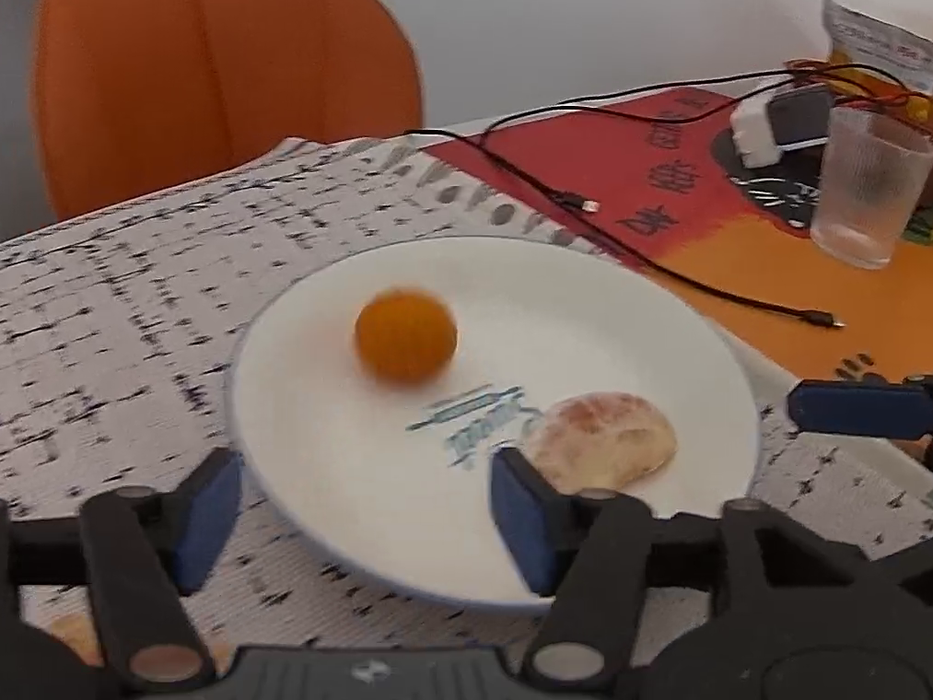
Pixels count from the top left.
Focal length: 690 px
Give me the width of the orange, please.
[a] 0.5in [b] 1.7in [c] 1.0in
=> b
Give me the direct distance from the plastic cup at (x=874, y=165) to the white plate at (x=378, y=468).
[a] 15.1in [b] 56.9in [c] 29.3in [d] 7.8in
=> a
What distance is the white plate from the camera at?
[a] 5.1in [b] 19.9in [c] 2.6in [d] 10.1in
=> d
